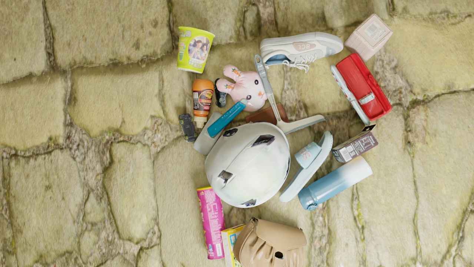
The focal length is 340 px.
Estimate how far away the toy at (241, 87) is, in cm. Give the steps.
Endpoints: (215, 91), (265, 91)
True span ≈ 14.8 cm
Span in pixels = 265 - 215 = 50 px
Distance = focal length * true span / span in pixels = 340 * 14.8 / 50 = 100.6 cm
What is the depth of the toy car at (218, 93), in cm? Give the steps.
Endpoints: (219, 78), (222, 107)
True span ≈ 9.0 cm
Span in pixels = sqrt((222 - 219)^2 + (107 - 78)^2) = 29 px
Distance = focal length * true span / span in pixels = 340 * 9.0 / 29 = 105.5 cm
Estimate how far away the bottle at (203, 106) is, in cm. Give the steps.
Endpoints: (202, 79), (202, 128)
True span ≈ 15.0 cm
Span in pixels = 128 - 79 = 49 px
Distance = focal length * true span / span in pixels = 340 * 15.0 / 49 = 104.1 cm
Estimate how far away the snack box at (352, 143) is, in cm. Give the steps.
Endpoints: (331, 151), (375, 125)
True span ≈ 14.3 cm
Span in pixels = sqrt((375 - 331)^2 + (151 - 125)^2) = 51 px
Distance = focal length * true span / span in pixels = 340 * 14.3 / 51 = 95.3 cm
